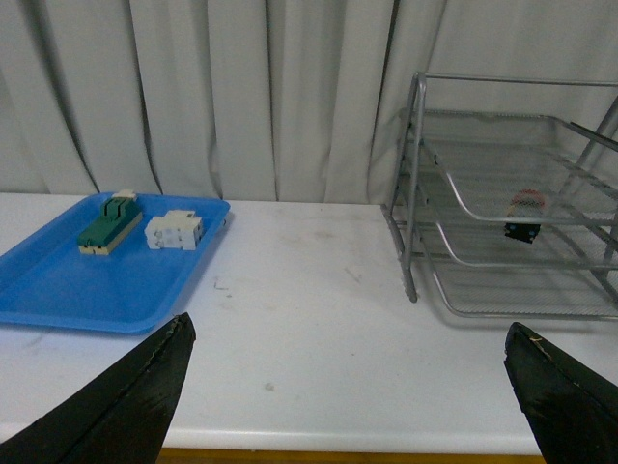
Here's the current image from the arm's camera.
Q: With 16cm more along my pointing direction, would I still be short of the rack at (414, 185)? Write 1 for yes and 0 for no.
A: 1
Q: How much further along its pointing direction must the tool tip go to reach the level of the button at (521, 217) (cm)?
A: It's 25.8cm.
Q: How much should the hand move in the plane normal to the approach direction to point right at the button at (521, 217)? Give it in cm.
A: You'd move 20.1cm right and 10.2cm down.
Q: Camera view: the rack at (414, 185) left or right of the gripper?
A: The rack at (414, 185)? right.
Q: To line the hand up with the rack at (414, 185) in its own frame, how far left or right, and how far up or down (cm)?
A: Move 12.9cm right and 12.1cm down.
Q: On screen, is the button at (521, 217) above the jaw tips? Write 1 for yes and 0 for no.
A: 1.
